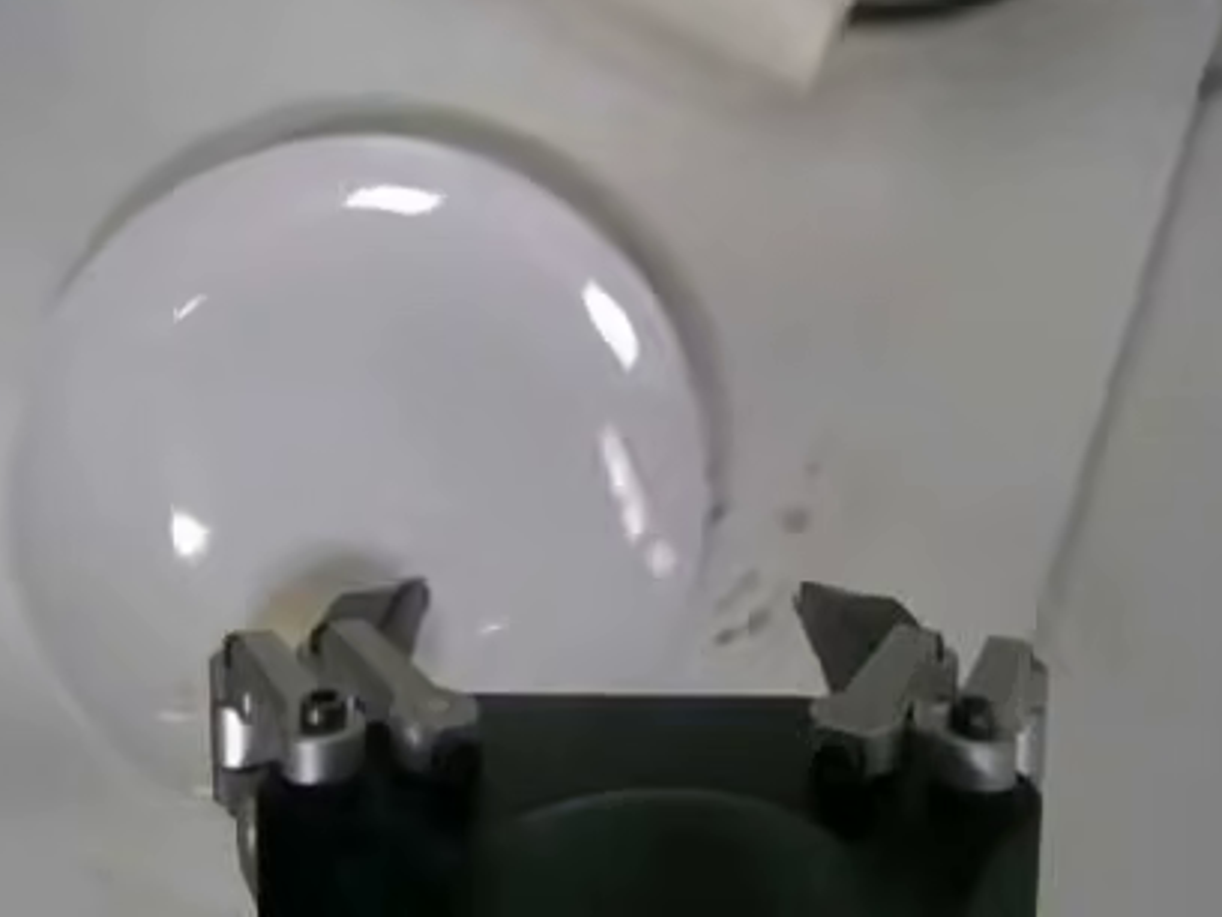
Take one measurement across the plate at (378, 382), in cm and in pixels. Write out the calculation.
Real span ≈ 30.3 cm
Edge pixels: (19, 504), (689, 370)
Span in the image = √((689 - 19)² + (504 - 370)²) = 683 px
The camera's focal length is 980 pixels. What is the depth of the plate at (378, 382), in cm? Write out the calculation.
Distance from the camera = focal length · real span / span in the image = 980 · 30.3 / 683 = 43.5 cm
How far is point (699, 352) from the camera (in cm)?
46.5
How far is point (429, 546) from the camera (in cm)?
45.1
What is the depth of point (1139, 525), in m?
0.508
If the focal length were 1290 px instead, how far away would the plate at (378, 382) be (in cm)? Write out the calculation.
Distance from the camera = focal length · real span / span in the image = 1290 · 30.3 / 683 = 57.2 cm
